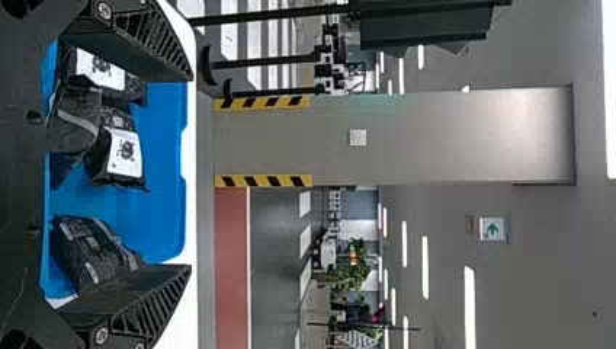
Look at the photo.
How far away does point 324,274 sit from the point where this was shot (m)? 7.41
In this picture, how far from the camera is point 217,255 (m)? 3.11
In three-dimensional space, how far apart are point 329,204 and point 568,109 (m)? 5.92
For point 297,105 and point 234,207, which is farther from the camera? point 234,207
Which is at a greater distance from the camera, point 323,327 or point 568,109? point 323,327
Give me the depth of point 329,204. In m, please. 7.84
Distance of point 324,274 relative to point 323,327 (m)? 1.20
